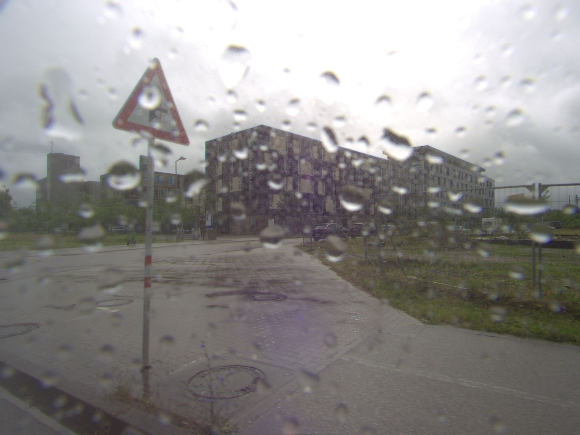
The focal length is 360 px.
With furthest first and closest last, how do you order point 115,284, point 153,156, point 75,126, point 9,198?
point 9,198 > point 115,284 > point 153,156 > point 75,126

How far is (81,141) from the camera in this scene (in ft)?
10.0

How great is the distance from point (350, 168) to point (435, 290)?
218 ft

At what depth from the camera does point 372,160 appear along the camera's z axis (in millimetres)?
77094

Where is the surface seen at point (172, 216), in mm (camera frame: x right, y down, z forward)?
(-18837, -99, 57593)

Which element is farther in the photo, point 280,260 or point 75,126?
point 280,260

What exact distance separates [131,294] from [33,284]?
397 cm

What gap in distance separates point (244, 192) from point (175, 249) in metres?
34.1

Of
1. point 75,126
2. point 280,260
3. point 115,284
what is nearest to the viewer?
point 75,126

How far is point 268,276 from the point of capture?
967cm

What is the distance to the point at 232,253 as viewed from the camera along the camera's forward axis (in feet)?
68.6

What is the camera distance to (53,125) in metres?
2.96

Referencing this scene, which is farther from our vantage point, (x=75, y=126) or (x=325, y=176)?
(x=325, y=176)

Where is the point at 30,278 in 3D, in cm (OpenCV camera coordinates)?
(-761, 172, 1066)

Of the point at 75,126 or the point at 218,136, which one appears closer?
the point at 75,126

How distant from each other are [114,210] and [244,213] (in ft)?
67.2

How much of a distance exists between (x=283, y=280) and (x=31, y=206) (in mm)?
74564

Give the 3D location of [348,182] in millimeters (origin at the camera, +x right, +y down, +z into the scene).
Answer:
(11563, -6724, 70369)

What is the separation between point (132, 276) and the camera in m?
10.3

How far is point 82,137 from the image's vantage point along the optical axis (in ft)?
10.2

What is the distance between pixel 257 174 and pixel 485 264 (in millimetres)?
45631

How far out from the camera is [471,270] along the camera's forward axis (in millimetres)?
11287

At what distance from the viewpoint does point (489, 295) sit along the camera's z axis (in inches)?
245
